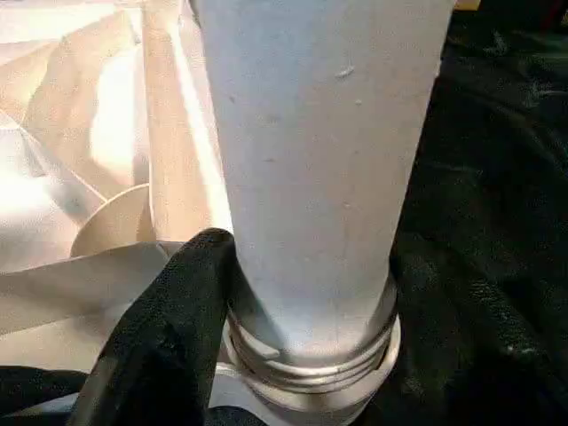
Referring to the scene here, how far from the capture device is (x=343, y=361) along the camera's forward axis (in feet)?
0.308

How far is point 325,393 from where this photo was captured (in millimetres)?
93

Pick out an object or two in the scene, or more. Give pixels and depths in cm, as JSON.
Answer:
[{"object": "socket collar", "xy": [310, 372], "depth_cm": 9.4}]

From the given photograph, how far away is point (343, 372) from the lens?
9.4 cm

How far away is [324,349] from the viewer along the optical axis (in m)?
0.093

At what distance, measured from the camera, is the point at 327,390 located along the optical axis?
9.3cm

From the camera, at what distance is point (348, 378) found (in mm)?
94
